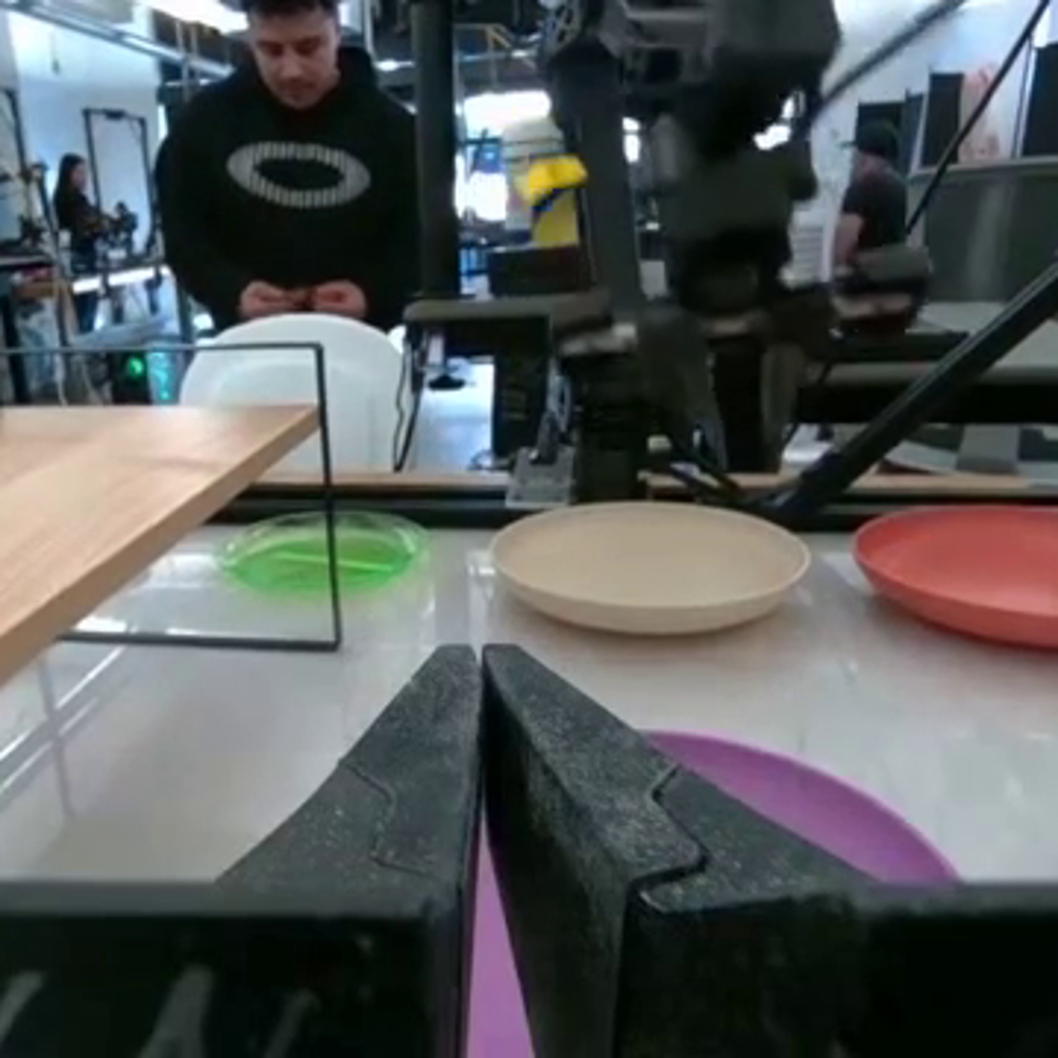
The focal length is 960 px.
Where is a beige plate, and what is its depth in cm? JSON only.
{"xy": [627, 568], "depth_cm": 65.8}
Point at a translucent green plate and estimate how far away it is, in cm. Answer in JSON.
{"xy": [274, 556], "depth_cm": 69.5}
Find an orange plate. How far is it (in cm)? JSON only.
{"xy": [1018, 574], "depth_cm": 60.4}
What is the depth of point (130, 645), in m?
0.591
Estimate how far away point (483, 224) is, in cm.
125.5
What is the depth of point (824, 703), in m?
0.476
